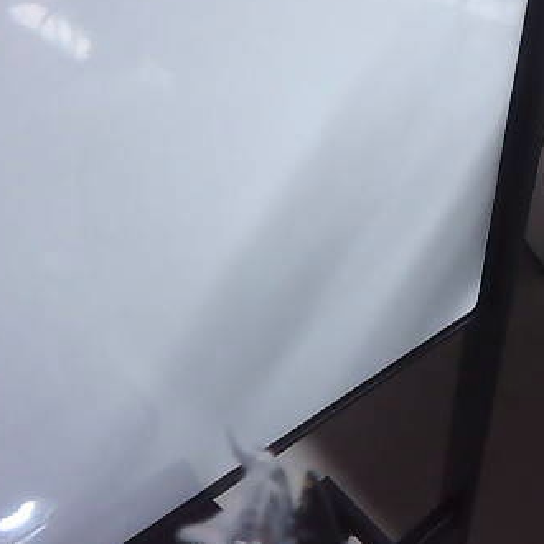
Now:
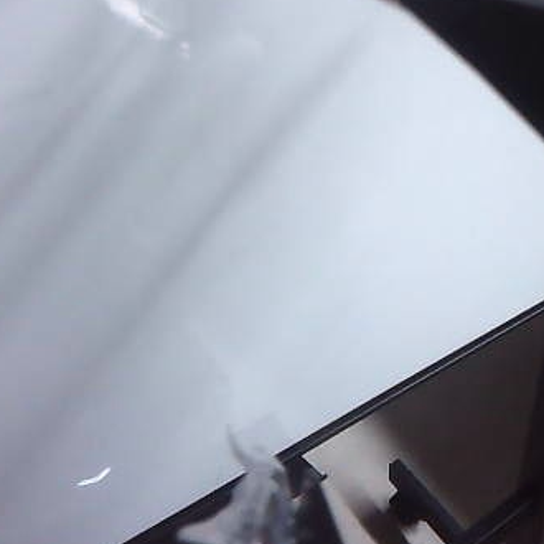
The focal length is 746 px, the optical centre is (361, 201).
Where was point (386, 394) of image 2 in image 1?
[307, 424]
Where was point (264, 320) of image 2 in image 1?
[170, 370]
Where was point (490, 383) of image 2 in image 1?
[416, 392]
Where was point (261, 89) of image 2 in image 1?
[153, 150]
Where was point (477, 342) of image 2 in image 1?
[390, 368]
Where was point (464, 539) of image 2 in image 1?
out of view
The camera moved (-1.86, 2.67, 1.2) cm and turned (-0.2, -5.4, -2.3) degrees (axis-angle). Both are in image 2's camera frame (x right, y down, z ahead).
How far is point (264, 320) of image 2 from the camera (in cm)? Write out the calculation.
Match in image 1: (170, 370)
Lens distortion: small
Corrected for the turn = (170, 370) rotated by (0.2, 5.4, 2.3) degrees = (237, 358)
Disparity in y = 358 - 320 = 38 px
Pixels from centre = 358 - 201 = 157 px
Depth = (focal length * move down - pixels from centre * move ahead) / disparity = (746 * 2.67 - 157 * 1.2) / 38 = (1991.82 - 188.4) / 38 = 1803.42 / 38 = 47.5 cm
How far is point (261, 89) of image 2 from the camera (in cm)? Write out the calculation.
Match in image 1: (153, 150)
Lens distortion: small
Corrected for the turn = (153, 150) rotated by (0.2, 5.4, 2.3) degrees = (229, 142)
Disparity in y = 142 - 89 = 53 px
Pixels from centre = 142 - 201 = -59 px
Depth = (focal length * move down - pixels from centre * move ahead) / disparity = (746 * 2.67 - (-59) * 1.2) / 53 = (1991.82 - (-70.8)) / 53 = 2062.62 / 53 = 38.9 cm
